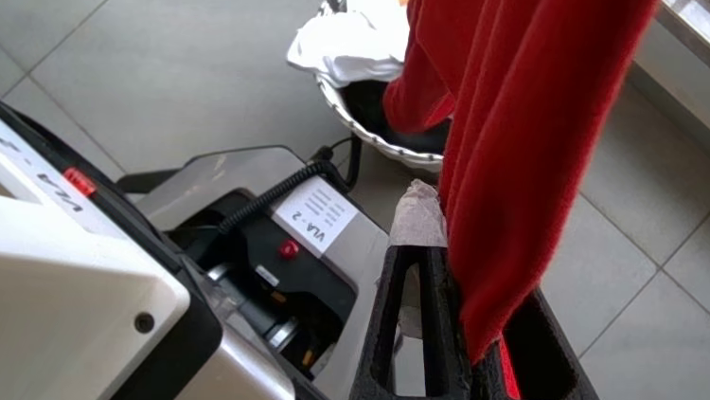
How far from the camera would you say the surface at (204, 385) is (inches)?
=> 12.4
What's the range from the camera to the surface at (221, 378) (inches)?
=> 12.4
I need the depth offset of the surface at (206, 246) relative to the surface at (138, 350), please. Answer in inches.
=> 26.3
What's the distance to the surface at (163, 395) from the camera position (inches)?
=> 12.5
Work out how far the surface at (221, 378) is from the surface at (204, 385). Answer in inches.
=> 0.4
